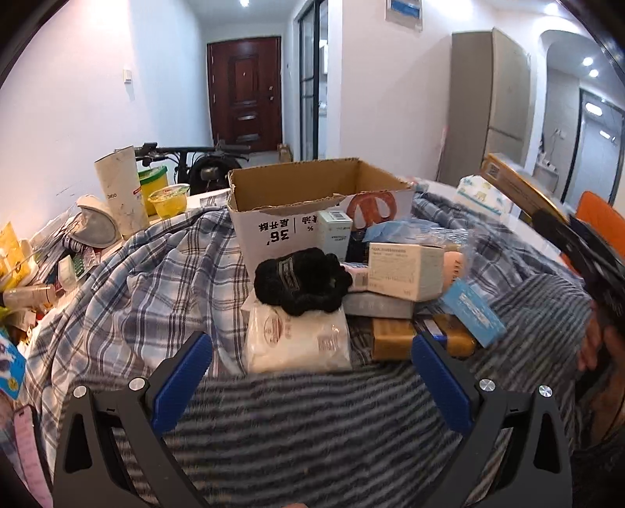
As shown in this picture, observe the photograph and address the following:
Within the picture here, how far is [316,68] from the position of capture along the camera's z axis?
2.077 m

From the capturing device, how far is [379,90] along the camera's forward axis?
123.6cm

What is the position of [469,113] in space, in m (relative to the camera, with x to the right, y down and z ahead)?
(1.176, -1.126, 1.235)

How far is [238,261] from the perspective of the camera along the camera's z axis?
1.000ft

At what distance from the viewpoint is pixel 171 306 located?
0.724 ft

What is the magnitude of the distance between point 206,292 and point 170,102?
6.046ft

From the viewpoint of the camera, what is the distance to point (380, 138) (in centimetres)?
145.0

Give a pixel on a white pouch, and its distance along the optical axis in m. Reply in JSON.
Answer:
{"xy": [298, 342], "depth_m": 0.160}

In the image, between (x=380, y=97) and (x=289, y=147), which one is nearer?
(x=380, y=97)

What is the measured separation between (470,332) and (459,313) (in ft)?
0.068

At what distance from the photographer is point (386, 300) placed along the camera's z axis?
18.0cm

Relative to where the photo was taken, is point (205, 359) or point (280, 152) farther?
point (280, 152)

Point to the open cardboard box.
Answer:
[313, 195]

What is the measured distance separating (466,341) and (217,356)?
0.671 feet

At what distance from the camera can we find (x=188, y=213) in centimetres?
35.8

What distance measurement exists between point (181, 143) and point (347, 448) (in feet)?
7.078

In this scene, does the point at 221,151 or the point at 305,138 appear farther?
the point at 305,138

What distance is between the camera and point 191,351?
0.088 meters

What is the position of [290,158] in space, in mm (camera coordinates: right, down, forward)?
(-325, -1584, 3369)

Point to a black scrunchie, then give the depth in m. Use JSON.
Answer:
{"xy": [300, 281], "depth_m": 0.179}
